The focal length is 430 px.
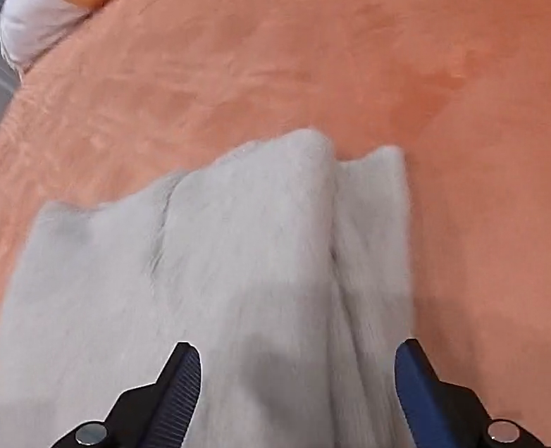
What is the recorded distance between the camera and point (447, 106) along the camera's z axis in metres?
0.23

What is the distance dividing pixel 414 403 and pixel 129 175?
35.4cm

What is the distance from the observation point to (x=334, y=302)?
0.16m

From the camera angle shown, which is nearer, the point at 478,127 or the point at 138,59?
the point at 478,127

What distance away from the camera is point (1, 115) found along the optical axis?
1587 millimetres

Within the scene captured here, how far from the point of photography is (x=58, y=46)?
0.98 m

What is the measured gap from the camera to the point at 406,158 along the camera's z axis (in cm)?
22.4

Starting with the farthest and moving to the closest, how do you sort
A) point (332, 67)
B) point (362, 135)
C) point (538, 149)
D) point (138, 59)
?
point (138, 59), point (332, 67), point (362, 135), point (538, 149)

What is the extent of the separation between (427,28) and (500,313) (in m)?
0.20

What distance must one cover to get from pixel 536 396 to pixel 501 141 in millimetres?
125

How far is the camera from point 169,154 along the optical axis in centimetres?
36.6

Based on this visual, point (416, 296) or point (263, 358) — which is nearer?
point (263, 358)

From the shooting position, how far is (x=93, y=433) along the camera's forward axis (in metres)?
0.07

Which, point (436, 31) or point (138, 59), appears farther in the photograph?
point (138, 59)

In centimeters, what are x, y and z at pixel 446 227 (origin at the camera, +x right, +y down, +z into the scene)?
(8.0, 0.1, 19.3)

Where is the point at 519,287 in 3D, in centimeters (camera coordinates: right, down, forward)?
(10.2, 2.6, 16.0)

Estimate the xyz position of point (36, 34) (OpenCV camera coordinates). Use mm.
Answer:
(-656, -516, 976)

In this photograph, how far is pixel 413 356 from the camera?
0.10 metres

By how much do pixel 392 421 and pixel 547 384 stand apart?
0.214ft

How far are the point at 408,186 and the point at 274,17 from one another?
0.890 feet

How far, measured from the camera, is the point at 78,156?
19.31 inches

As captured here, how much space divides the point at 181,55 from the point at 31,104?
55.0 centimetres

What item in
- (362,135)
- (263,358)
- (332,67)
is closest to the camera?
(263,358)
